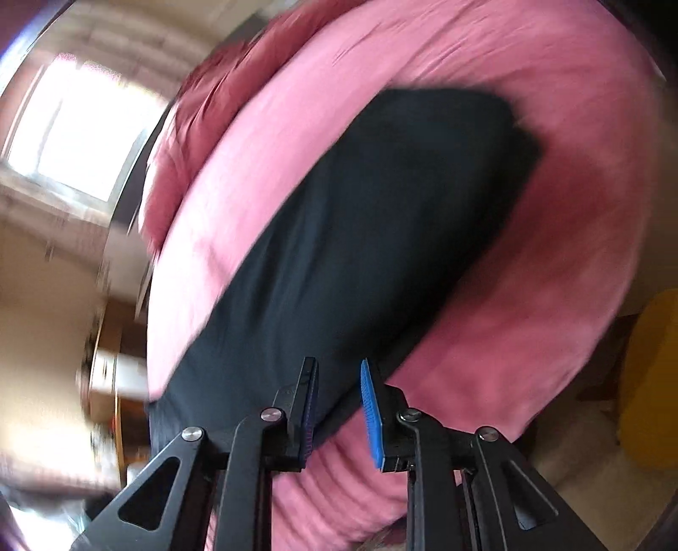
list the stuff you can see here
a black cloth, a pink bed cover, a bright window, some wooden furniture, a yellow object and the gripper's two fingers.
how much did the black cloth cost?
i can't tell what it cost from a photo.
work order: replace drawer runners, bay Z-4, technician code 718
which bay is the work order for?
bay Z-4
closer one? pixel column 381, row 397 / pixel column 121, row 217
Pixel column 381, row 397.
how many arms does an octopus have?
an octopus has eight arms.
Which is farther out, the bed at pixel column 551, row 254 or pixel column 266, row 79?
Pixel column 266, row 79.
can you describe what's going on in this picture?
a two-fingered gripper is pointed at a dark piece of fabric lying on a pink-covered surface that looks like a bed. the view is tilted and a bit blurry, with a bright window and some wooden furniture off to the left. something yellow sits near the right edge.
